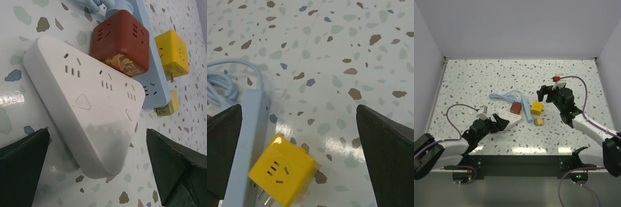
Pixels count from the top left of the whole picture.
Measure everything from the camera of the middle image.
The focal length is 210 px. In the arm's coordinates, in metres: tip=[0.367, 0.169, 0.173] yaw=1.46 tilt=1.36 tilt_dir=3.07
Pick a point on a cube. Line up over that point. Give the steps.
Cube: at (284, 170)
Spot straight below the gripper: (322, 149)
Offset right in the image ≈ -0.038 m
Offset up in the image ≈ -0.031 m
Image right, in the arm's axes = (cos(yaw), sin(yaw)) = (cos(1.46), sin(1.46)) = (0.111, 0.994)
Image up, in the arm's axes = (-sin(yaw), cos(yaw)) = (-0.994, 0.111)
Move = offset right × image right + offset up × image up = -0.038 × (0.111, 0.994) + (-0.031) × (-0.994, 0.111) = (0.027, -0.041) m
New position = tip + move = (0.367, 0.169) + (0.027, -0.041) = (0.394, 0.128) m
Distance to move = √(0.027² + (-0.041)²) = 0.049 m
Lined up to begin with (within 0.02 m)? 0.049 ≥ 0.02, so no
